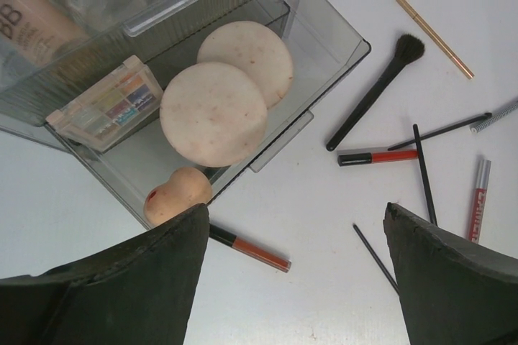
Prompt: Relative to the TCP, is the thin black brush at (409, 47) off to the right?
1: Yes 2: No
Response: 1

Prompt: Relative to the TCP, is the red lip tube at (388, 156) off to the right?
1: No 2: Yes
Response: 2

Prompt: How far is it, along the gripper's heading, from the fingertips to the red lip tube at (388, 156)?
1: 17 cm 2: 35 cm 3: 8 cm
Response: 1

Prompt: Looking down the gripper's axis, how far ahead of the tips is the thin black brush at (409, 47)?
1: 8 cm 2: 29 cm 3: 16 cm
Response: 2

